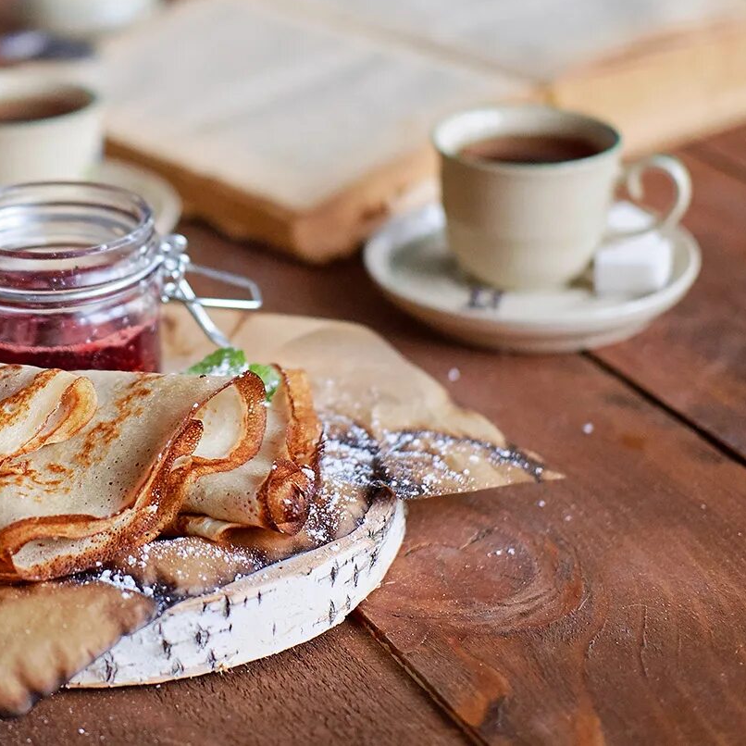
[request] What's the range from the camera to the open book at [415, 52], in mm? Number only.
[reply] 1144
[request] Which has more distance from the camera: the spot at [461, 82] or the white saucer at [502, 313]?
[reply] spot at [461, 82]
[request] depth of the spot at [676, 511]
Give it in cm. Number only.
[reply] 79.3
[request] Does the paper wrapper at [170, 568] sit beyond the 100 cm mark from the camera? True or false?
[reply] false
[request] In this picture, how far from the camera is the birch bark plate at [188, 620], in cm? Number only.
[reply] 71.6
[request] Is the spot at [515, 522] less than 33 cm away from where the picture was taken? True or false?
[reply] false
